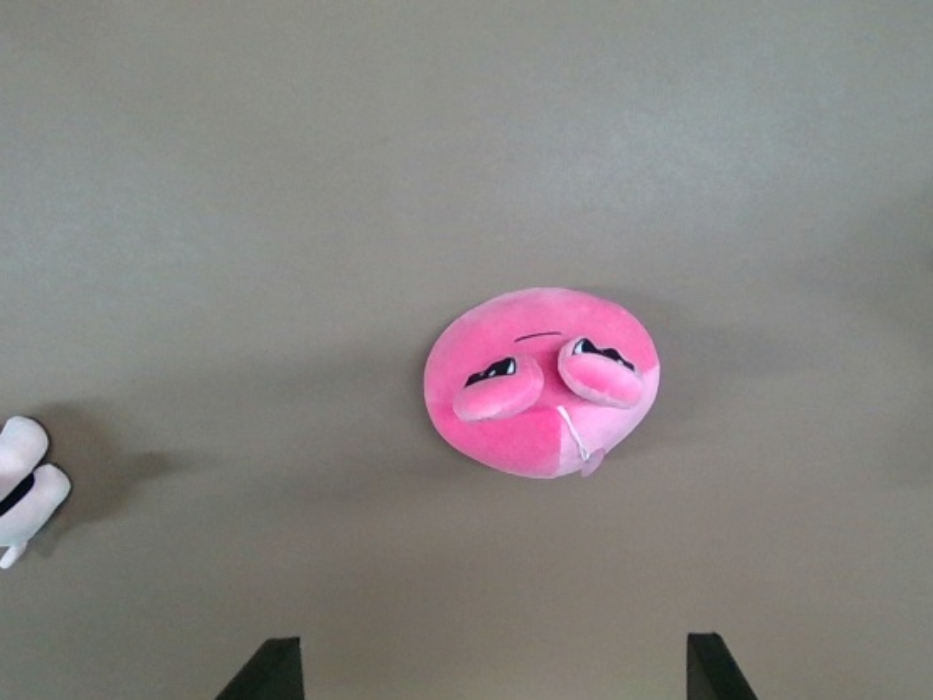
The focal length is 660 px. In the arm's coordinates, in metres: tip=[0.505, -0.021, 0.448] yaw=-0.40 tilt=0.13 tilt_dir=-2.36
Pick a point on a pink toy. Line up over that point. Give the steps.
Pink toy: pixel (543, 372)
Going straight down, the gripper lands at: (538, 396)
Error right in the image ≈ 0.003 m
Error up in the image ≈ 0.015 m
Image right, in the arm's axes = (cos(yaw), sin(yaw)) = (cos(-0.40), sin(-0.40)) = (0.921, -0.389)
Image up, in the arm's axes = (-sin(yaw), cos(yaw)) = (0.389, 0.921)
Move = error right × image right + error up × image up = 0.003 × (0.921, -0.389) + 0.015 × (0.389, 0.921) = (0.009, 0.013) m
Goal = tip + move = (0.505, -0.021) + (0.009, 0.013) = (0.514, -0.008) m
Distance to move = √(0.009² + 0.013²) = 0.016 m
Lined up to begin with (within 0.02 m)? 0.016 < 0.02, so yes
